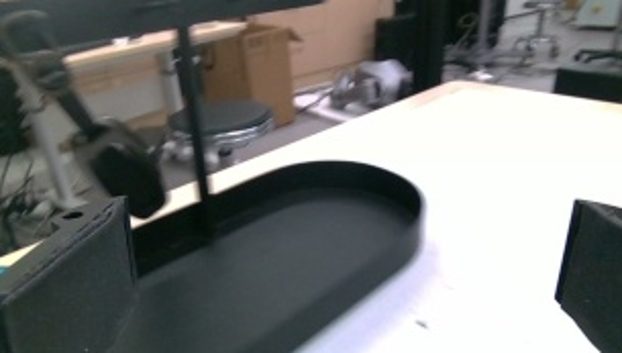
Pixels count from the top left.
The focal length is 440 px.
### Find the tray and give the pixel.
[278, 264]

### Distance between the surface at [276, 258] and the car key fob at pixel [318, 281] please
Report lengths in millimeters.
This image doesn't seem to have a car key fob in it.

